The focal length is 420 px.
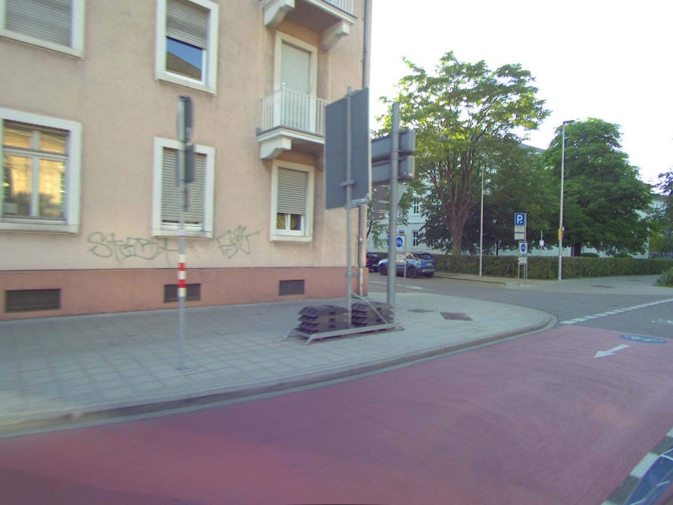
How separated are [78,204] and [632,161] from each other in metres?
43.0

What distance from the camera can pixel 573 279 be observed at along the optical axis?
2271cm

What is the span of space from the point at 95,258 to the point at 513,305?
10.9 m

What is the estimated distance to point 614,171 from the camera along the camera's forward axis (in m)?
34.8

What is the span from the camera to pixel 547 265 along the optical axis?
23.0 meters

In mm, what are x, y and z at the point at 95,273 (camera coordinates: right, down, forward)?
(-4931, 415, 8577)

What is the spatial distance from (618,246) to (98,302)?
120ft

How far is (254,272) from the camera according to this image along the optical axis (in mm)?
10932

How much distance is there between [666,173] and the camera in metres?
28.1

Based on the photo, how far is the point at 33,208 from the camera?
26.5 feet

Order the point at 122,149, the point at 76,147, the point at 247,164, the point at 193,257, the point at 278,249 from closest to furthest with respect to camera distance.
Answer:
the point at 76,147
the point at 122,149
the point at 193,257
the point at 247,164
the point at 278,249

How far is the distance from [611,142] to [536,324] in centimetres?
3767

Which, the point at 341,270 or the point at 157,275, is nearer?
the point at 157,275

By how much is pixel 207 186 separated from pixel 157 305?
291 cm

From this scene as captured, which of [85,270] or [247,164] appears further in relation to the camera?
[247,164]

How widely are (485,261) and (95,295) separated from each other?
22584 mm

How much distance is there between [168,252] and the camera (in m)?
9.57

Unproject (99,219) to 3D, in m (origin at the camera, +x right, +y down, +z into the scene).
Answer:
(-4.91, -0.65, 8.66)

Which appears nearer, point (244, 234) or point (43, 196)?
point (43, 196)

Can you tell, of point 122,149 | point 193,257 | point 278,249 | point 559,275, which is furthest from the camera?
point 559,275

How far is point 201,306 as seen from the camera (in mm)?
9906

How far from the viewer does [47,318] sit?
7869mm

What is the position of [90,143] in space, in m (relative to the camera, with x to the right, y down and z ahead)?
(-5.01, -2.13, 8.50)
